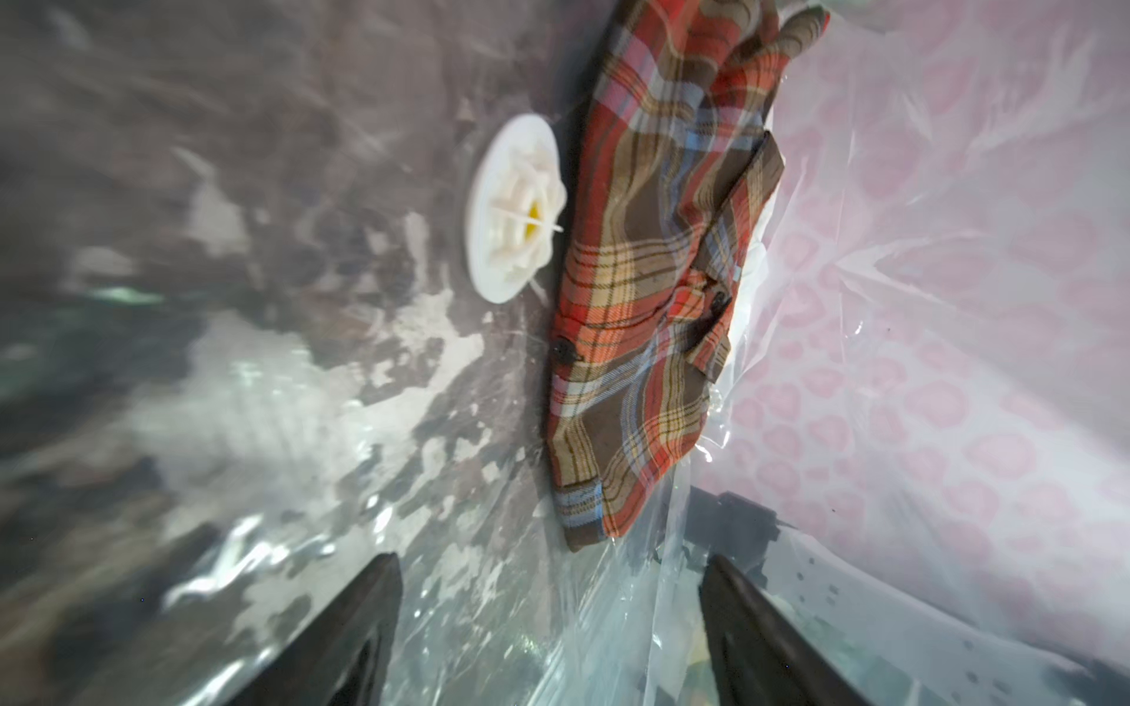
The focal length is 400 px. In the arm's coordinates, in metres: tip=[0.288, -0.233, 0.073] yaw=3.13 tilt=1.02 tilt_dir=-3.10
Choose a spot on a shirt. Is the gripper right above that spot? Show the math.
Shirt: pixel (648, 276)
Going straight down, the gripper lands at: (392, 481)
Offset right in the picture ~ 0.126 m
Offset up in the picture ~ 0.038 m
Picture right, in the arm's axes = (cos(yaw), sin(yaw)) = (cos(3.13), sin(3.13)) = (-1.000, 0.012)
Picture up, in the arm's axes = (-sin(yaw), cos(yaw)) = (-0.012, -1.000)
Move = offset right * picture right + offset up * picture up = 0.126 * (-1.000, 0.012) + 0.038 * (-0.012, -1.000) = (-0.126, -0.036) m
Target = tip + move = (0.288, -0.233) + (-0.126, -0.036) = (0.162, -0.269) m
Length of the move = sqrt((-0.126)**2 + (-0.036)**2) = 0.131 m
Lined up (within 0.02 m)? 0.131 >= 0.02, so no
